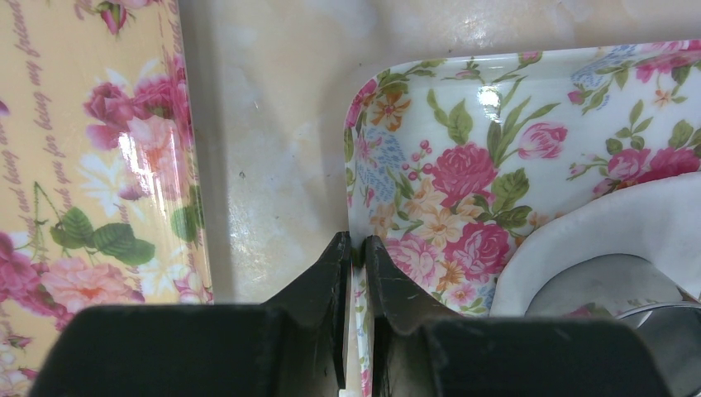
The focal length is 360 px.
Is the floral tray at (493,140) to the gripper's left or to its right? right
